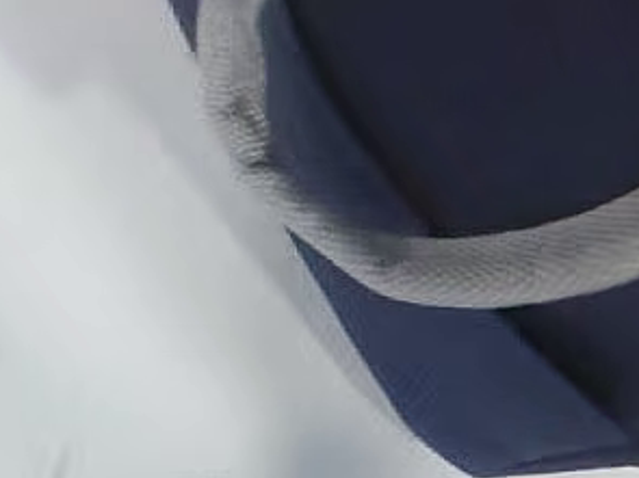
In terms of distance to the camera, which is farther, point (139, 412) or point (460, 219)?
point (139, 412)

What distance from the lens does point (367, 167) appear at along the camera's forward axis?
26.7 centimetres

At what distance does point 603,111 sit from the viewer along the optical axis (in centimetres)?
20.2

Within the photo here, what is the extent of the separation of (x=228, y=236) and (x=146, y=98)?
0.184ft

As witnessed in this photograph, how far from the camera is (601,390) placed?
0.266 meters

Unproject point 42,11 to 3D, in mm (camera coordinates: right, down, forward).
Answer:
(-95, -77, 376)

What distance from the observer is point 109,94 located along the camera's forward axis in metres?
0.378

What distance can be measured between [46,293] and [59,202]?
1.24 inches

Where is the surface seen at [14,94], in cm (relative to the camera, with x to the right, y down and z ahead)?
(-10.3, -4.9, 37.1)

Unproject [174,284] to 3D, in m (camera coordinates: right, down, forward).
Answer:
(-0.051, 0.016, 0.375)

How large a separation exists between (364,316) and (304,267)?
0.057m

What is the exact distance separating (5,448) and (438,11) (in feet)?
0.709

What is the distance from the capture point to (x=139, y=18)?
1.258ft

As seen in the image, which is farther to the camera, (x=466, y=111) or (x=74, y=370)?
(x=74, y=370)

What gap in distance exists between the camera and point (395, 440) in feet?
1.268

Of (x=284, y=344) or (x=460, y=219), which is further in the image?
(x=284, y=344)

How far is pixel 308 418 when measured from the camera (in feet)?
1.246

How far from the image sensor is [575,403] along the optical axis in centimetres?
27.4

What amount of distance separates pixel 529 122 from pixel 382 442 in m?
0.194

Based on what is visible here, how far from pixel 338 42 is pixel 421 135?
31 millimetres

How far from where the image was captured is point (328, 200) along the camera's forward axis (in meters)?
0.270
